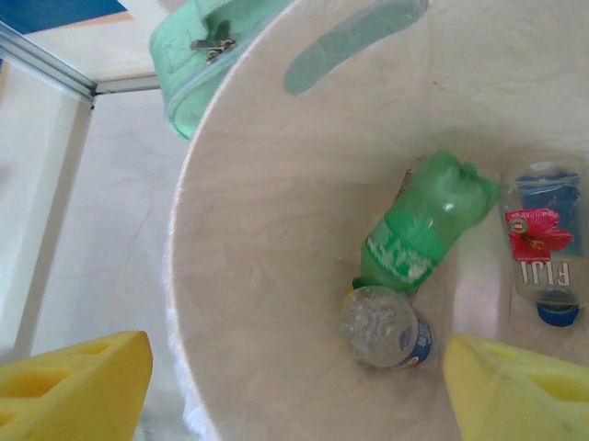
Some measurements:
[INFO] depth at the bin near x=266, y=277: 0.232 meters
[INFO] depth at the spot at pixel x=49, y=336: 0.621 meters
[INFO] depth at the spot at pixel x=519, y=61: 0.210 meters
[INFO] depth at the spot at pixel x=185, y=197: 0.176 meters
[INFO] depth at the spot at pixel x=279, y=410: 0.178 meters
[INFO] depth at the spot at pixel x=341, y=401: 0.232 meters
